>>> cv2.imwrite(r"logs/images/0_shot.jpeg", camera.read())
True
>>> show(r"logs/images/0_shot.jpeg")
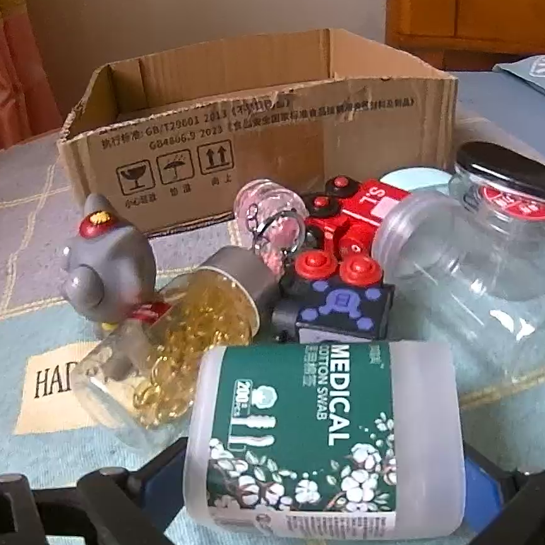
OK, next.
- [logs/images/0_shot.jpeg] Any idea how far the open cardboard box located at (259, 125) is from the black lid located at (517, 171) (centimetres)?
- roughly 14.8 cm
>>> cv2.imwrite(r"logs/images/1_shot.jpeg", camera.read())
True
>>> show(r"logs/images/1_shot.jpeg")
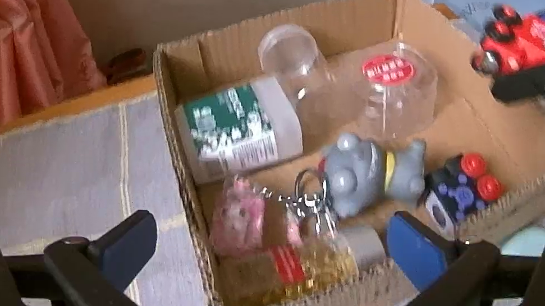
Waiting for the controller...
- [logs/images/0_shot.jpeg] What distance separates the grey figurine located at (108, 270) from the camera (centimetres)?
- Close to 17.0 cm.
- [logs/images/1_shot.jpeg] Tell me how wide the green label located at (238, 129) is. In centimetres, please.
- Maybe 5.5 cm.
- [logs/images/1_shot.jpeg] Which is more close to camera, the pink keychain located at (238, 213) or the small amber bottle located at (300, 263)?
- The small amber bottle is closer.
